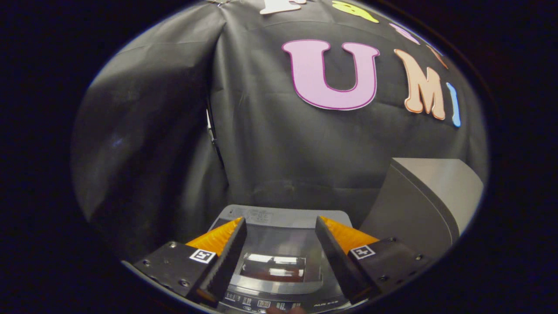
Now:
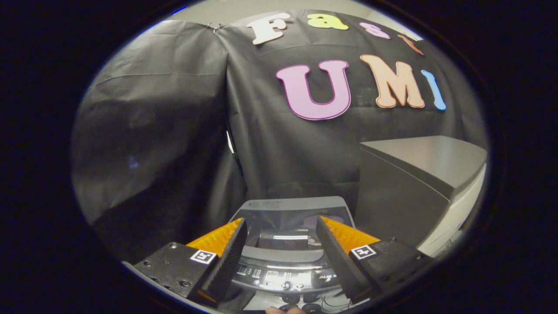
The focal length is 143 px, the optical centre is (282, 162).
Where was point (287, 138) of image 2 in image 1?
[283, 122]
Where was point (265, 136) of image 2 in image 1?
[258, 118]
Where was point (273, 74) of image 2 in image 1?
[279, 45]
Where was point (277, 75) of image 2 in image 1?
[284, 47]
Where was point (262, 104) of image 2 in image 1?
[259, 81]
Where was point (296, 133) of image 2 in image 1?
[295, 118]
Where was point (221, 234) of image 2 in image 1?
on the gripper
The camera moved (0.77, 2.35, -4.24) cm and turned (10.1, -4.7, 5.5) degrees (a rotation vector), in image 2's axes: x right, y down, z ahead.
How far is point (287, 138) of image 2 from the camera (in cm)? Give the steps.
In image 1: (283, 122)
Lens distortion: too large to triangulate
Estimated depth ≈ 34.3 cm
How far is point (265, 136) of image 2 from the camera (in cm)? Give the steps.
In image 1: (258, 118)
Lens distortion: too large to triangulate
Estimated depth ≈ 35.1 cm
